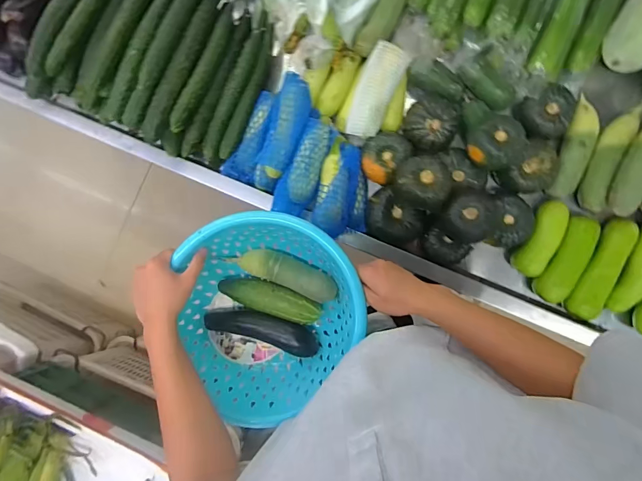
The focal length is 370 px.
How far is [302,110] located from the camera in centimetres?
76.8

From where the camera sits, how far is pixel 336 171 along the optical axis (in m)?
0.75

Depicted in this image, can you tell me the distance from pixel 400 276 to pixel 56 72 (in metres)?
0.85

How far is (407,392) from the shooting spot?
1.179ft

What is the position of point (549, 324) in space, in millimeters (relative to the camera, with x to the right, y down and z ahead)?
(439, 161, 718)

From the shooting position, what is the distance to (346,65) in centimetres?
77.2

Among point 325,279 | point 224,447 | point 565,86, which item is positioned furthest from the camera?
point 565,86

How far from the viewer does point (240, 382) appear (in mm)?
615

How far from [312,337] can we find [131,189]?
1.39 metres

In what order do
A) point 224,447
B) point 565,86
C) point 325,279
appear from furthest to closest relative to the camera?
point 565,86 > point 325,279 > point 224,447

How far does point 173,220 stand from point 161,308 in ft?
4.56

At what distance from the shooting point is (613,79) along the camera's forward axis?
2.687ft

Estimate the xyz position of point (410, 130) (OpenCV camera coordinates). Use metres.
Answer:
(0.182, -0.224, 0.759)

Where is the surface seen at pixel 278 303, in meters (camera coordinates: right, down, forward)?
(-0.069, 0.103, 0.609)

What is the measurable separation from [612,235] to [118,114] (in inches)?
40.83

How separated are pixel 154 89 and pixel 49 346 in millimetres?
930

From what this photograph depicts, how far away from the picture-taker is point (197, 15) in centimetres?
75.3

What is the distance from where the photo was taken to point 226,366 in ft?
2.07

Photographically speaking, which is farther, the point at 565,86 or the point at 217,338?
the point at 565,86

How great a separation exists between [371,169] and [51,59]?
712mm

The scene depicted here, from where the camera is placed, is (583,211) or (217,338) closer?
(217,338)

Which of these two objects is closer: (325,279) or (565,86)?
(325,279)

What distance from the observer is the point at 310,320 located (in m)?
0.62
